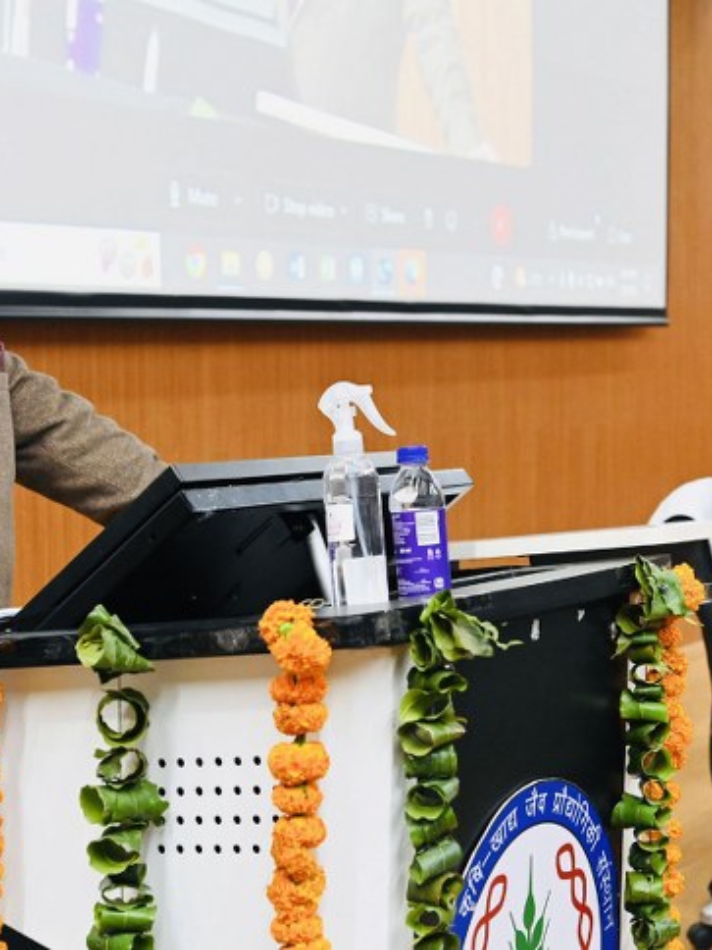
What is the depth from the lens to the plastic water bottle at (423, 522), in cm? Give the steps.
Edge pixels: (414, 445), (423, 598)
Real size across the view ≈ 14.5 cm
Size in the image = √((423 − 414)² + (598 − 445)²) = 153 px
Focal length ≈ 1750 px
Depth = focal length × real size ÷ size in the image = 1750 × 14.5 ÷ 153 = 165.8 cm
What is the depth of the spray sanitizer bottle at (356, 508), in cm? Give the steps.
Edge pixels: (355, 382), (364, 609)
Real size across the view ≈ 21.0 cm
Size in the image = √((364 − 355)² + (609 − 382)²) = 227 px
Depth = focal length × real size ÷ size in the image = 1750 × 21.0 ÷ 227 = 161.9 cm
